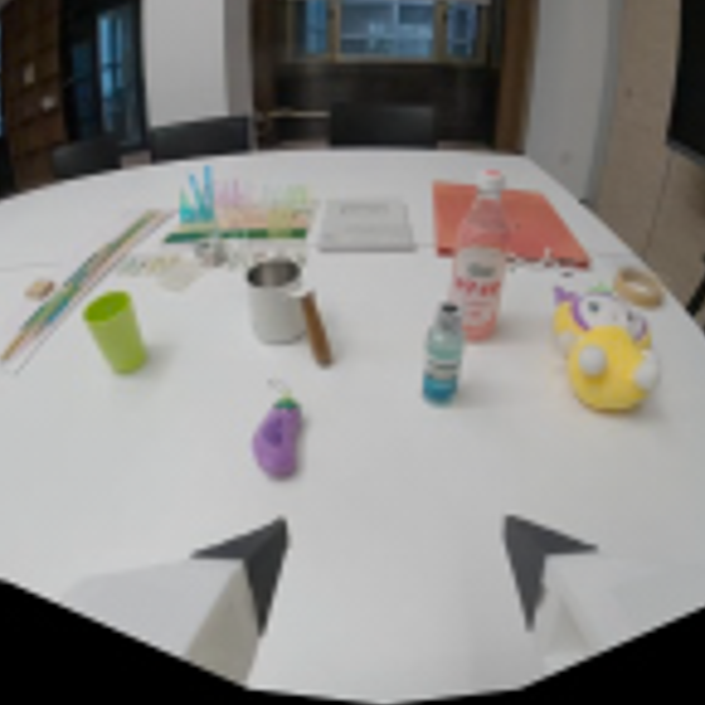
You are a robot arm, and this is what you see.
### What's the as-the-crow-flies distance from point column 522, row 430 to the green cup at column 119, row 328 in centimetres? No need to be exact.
~48 cm

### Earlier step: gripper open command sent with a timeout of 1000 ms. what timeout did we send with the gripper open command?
1000 ms

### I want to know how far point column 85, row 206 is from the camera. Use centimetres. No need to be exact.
~106 cm

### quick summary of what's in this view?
Two gripper jaws face a white table holding a green cup, a metal pot with a handle, two bottles, a purple eggplant-shaped item, a yellow plush and some stationery, with dark chairs behind.

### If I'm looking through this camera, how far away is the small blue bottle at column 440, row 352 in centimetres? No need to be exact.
~42 cm

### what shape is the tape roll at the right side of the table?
It's ring-shaped, with a hole in the middle.

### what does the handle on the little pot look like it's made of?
The handle looks like brown wood.

